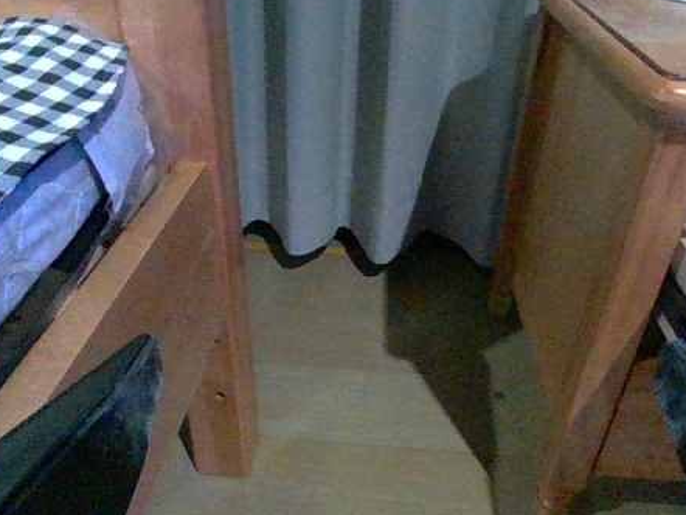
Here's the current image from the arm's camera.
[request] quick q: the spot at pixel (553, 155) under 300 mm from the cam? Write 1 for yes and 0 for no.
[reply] 0
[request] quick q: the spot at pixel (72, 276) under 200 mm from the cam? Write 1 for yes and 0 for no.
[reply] 0
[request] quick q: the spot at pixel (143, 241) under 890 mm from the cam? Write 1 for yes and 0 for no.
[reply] 1
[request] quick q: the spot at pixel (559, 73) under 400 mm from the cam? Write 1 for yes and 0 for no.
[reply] 0
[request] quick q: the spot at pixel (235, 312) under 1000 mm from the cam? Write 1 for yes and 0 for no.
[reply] 1
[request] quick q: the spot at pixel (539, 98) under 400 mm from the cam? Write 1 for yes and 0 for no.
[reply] 0
